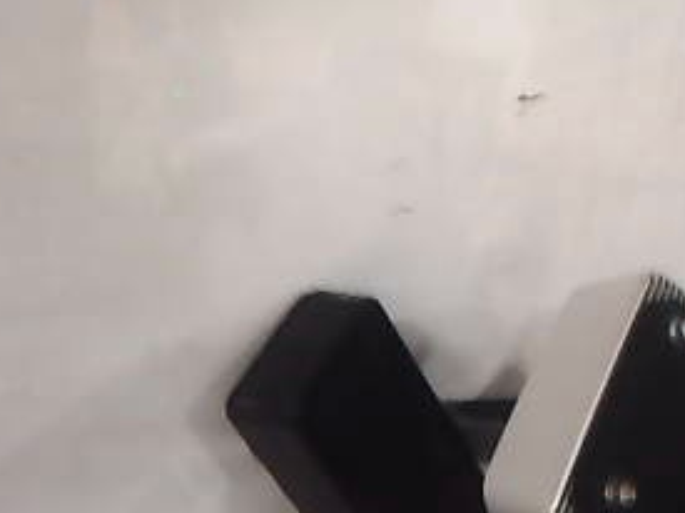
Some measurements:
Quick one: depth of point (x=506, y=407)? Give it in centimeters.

38.5 centimeters.

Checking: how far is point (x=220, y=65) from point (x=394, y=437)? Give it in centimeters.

12.7 centimeters.

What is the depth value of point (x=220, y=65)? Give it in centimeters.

30.4 centimeters.

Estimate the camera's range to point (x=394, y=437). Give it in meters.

0.351 meters.

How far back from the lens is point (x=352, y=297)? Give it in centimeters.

33.9 centimeters.

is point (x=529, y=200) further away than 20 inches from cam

No.

